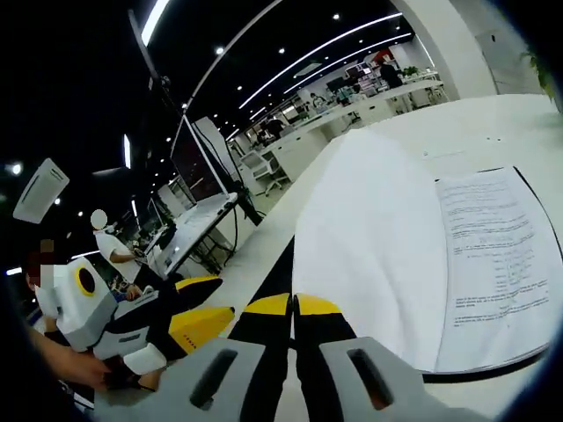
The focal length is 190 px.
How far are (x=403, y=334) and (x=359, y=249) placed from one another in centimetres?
14.9

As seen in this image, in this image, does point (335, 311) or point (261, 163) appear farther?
point (261, 163)

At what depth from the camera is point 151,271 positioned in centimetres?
132.8

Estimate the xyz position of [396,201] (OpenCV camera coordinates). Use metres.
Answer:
(0.187, -0.025, 0.285)

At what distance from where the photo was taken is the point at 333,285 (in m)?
0.232

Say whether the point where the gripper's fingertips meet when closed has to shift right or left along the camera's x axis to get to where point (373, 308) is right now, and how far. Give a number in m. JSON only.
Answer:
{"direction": "right", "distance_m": 0.087}

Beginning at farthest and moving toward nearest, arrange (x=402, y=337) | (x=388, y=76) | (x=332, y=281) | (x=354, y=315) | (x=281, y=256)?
1. (x=388, y=76)
2. (x=281, y=256)
3. (x=332, y=281)
4. (x=354, y=315)
5. (x=402, y=337)

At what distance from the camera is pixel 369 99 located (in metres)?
2.105

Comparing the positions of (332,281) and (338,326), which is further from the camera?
(332,281)

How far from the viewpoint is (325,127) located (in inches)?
110.25

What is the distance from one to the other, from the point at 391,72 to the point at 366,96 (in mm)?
1351

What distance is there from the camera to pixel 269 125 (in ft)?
15.045

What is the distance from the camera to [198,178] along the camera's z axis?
49.8 centimetres

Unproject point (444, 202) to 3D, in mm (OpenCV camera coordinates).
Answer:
(229, -20, 202)

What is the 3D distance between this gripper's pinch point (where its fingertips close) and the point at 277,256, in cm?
25.2

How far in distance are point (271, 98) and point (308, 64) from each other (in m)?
1.739

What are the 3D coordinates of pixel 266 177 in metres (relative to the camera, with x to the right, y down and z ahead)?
(-0.417, -0.709, 3.331)

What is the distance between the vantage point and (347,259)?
25.5 centimetres

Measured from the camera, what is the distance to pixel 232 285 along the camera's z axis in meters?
0.377

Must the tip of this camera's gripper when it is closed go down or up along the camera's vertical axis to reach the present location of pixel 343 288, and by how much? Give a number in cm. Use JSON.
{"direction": "down", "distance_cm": 3.1}

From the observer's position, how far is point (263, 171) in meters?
3.260

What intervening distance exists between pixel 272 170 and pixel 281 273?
9.742ft

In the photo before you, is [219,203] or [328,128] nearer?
[219,203]

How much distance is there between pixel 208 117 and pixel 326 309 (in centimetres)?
573.5

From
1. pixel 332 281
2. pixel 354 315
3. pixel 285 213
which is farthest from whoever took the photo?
pixel 285 213

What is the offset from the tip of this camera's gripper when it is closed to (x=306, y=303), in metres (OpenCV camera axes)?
(0.006, -0.011, -0.028)

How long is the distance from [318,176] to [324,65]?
6.384 m
